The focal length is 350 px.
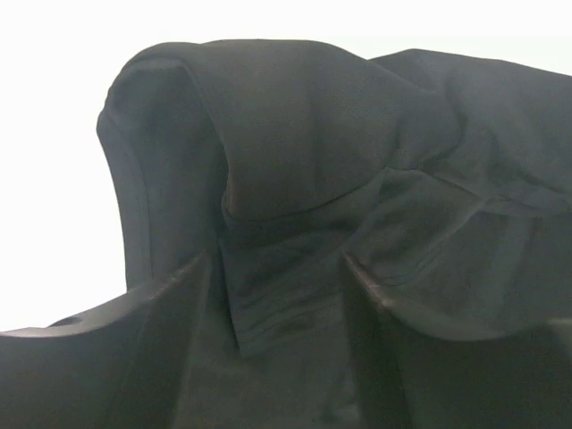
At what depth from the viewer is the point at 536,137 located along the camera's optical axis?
0.702ft

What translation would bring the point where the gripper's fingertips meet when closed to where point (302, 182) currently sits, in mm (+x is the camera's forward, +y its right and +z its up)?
(12, 14, 33)

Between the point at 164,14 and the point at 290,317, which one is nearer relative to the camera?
the point at 164,14

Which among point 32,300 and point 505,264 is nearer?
point 32,300

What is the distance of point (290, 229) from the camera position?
0.174 metres

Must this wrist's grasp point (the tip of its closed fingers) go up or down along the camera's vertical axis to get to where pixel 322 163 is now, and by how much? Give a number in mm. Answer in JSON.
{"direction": "up", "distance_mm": 42}

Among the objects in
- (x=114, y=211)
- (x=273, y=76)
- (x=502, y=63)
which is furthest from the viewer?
(x=502, y=63)

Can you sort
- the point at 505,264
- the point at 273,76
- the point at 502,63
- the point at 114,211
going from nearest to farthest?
the point at 273,76, the point at 114,211, the point at 502,63, the point at 505,264

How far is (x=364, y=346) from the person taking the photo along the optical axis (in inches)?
3.94

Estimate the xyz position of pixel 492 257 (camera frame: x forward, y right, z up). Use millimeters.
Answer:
(259, 153, -30)

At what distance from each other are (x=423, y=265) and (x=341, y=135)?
0.355ft

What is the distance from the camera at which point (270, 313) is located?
0.655ft

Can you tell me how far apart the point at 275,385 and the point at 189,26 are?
8.55 inches

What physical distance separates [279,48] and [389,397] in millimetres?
133

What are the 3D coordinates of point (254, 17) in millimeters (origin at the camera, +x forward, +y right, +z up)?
(160, -15, 92)

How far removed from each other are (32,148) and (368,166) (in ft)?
0.493

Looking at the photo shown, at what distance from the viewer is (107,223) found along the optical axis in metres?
0.168

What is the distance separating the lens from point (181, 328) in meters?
0.111

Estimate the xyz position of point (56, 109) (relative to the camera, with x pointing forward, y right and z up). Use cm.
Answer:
(14.7, -9.7, 4.6)

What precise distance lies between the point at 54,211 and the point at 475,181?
8.98 inches

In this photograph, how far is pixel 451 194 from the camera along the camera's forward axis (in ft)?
0.680

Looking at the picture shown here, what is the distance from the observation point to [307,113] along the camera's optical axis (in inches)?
6.06

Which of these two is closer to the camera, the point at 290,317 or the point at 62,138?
the point at 62,138

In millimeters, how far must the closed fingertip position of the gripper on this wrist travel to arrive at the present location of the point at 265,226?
22

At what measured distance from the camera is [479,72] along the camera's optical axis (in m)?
0.194

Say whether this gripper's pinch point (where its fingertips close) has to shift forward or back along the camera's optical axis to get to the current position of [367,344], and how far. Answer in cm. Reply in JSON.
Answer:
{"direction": "back", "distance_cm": 5.3}
